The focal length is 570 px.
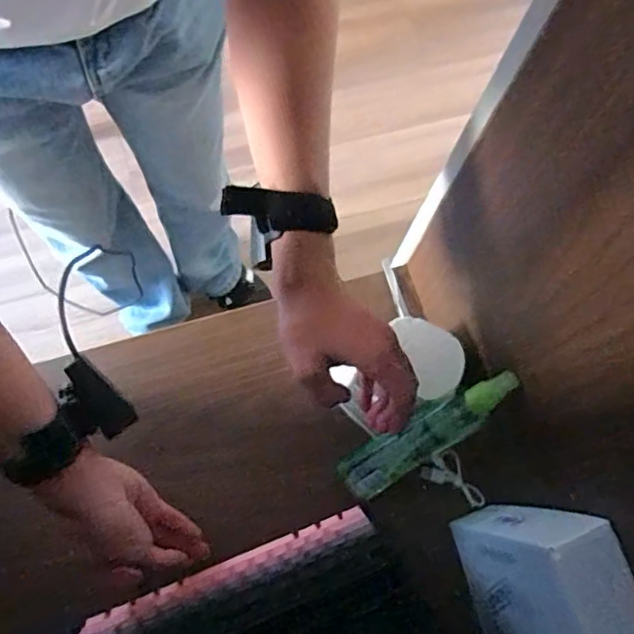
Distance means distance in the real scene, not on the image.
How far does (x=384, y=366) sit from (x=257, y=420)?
23.6 cm

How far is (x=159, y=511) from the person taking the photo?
1.700 ft

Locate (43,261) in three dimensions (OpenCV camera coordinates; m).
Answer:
(-0.486, -0.099, 1.013)

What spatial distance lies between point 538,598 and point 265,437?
297 mm

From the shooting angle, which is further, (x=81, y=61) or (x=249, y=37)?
(x=81, y=61)

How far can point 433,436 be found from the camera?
20.09 inches

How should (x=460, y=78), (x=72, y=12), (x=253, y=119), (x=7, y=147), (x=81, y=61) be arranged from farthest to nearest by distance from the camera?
(x=460, y=78) → (x=7, y=147) → (x=81, y=61) → (x=72, y=12) → (x=253, y=119)

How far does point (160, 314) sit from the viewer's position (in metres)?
1.157

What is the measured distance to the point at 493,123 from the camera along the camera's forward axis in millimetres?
399

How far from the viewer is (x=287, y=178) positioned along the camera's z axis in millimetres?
412

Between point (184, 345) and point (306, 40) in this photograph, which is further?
point (184, 345)

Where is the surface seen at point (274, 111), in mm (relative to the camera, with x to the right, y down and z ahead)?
(-31, -147, 409)

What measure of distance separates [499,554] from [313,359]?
0.244 m

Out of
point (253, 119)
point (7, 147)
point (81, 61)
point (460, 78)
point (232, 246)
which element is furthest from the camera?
point (460, 78)

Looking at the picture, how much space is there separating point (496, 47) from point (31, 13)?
1.376m

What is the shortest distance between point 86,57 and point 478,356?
1.558 ft

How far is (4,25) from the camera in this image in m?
0.475

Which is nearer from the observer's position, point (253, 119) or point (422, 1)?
point (253, 119)

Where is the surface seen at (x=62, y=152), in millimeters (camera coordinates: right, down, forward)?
(-302, -195, 676)

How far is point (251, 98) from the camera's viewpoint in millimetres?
418

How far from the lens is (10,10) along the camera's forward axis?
1.498 ft

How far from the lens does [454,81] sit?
158.3 centimetres

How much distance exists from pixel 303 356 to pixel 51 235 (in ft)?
2.041
